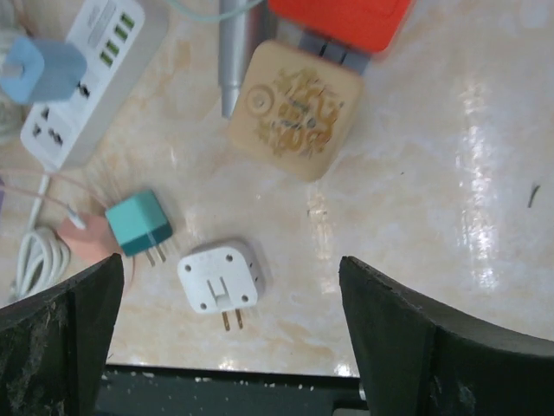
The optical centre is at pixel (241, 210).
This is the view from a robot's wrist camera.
x, y, z in metres of the beige cube socket relative to the camera (x forward, y left, z up)?

[0.182, -0.025, 0.045]

Hey, could you tell me where the blue plug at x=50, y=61 sits relative to the gripper camera? Give me x, y, z in metres, with the axes defined as x forward, y left, z up.

[0.246, 0.126, 0.099]

